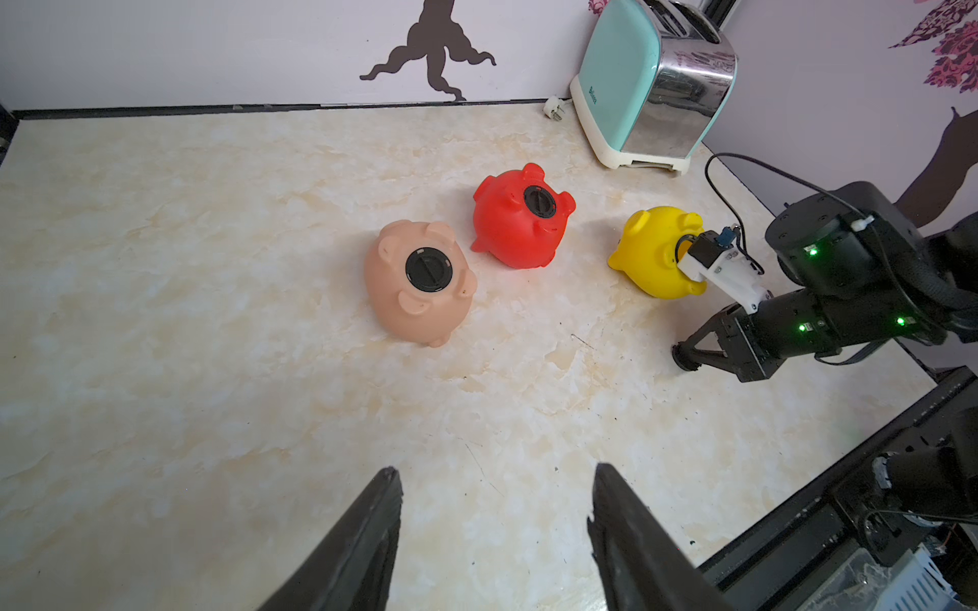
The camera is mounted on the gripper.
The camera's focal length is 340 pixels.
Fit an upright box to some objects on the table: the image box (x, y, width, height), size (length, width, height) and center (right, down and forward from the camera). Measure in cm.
- pink piggy bank: [364, 220, 113, 127]; [10.0, 8.9, 10.5]; [-7.2, -0.7, 35.0] cm
- red piggy bank: [471, 163, 105, 105]; [11.0, 9.2, 10.2]; [3.2, -8.9, 42.4] cm

